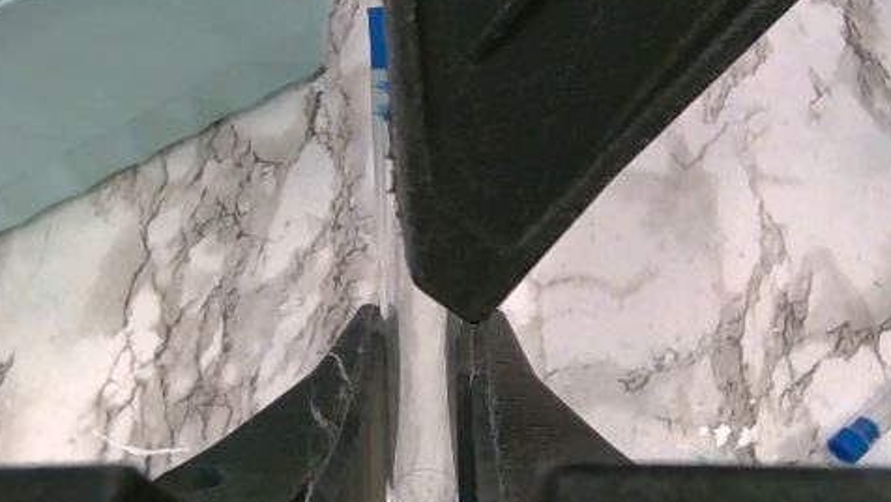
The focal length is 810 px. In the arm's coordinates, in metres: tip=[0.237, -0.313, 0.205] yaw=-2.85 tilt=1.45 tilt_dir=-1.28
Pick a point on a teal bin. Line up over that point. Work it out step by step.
Teal bin: pixel (111, 14)
Where the gripper would land: (434, 327)
Error right in the picture ≈ -0.122 m
Error up in the picture ≈ 0.159 m
Picture right, in the arm's axes = (cos(yaw), sin(yaw)) = (cos(-2.85), sin(-2.85)) = (-0.958, -0.287)
Picture up, in the arm's axes = (-sin(yaw), cos(yaw)) = (0.287, -0.958)
Move = error right × picture right + error up × picture up = -0.122 × (-0.958, -0.287) + 0.159 × (0.287, -0.958) = (0.163, -0.117) m
New position = tip + move = (0.237, -0.313) + (0.163, -0.117) = (0.400, -0.430) m
Length of the move = √(0.163² + (-0.117)²) = 0.201 m
Lined up to begin with (within 0.02 m)? 0.201 ≥ 0.02, so no
